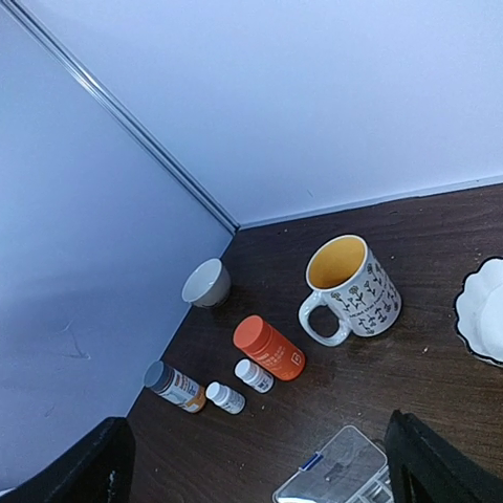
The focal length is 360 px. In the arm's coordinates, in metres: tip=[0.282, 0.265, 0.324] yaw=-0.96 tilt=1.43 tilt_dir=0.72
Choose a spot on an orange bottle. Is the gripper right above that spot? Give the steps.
Orange bottle: pixel (259, 340)
Spot straight below the gripper: below the image
Gap right in the image ≈ -0.152 m
Gap up in the image ≈ 0.266 m
Image right, in the arm's axes = (cos(yaw), sin(yaw)) = (cos(-0.96), sin(-0.96)) = (0.574, -0.819)
Image up, in the arm's axes = (-sin(yaw), cos(yaw)) = (0.819, 0.574)
Move = gap right * image right + gap up * image up = -0.152 * (0.574, -0.819) + 0.266 * (0.819, 0.574) = (0.131, 0.277) m
New position = tip + move = (0.282, 0.265) + (0.131, 0.277) = (0.413, 0.542) m
Length of the move = sqrt(0.131^2 + 0.277^2) = 0.306 m
Lined up (within 0.02 m)? 0.306 >= 0.02, so no
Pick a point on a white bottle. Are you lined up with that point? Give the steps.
White bottle: pixel (246, 371)
Spot straight below the gripper: below the image
Gap right in the image ≈ -0.210 m
Gap up in the image ≈ 0.268 m
Image right, in the arm's axes = (cos(yaw), sin(yaw)) = (cos(-0.96), sin(-0.96)) = (0.574, -0.819)
Image up, in the arm's axes = (-sin(yaw), cos(yaw)) = (0.819, 0.574)
Move = gap right * image right + gap up * image up = -0.210 * (0.574, -0.819) + 0.268 * (0.819, 0.574) = (0.099, 0.326) m
New position = tip + move = (0.282, 0.265) + (0.099, 0.326) = (0.381, 0.591) m
Length of the move = sqrt(0.099^2 + 0.326^2) = 0.341 m
Lined up (within 0.02 m)? 0.341 >= 0.02, so no
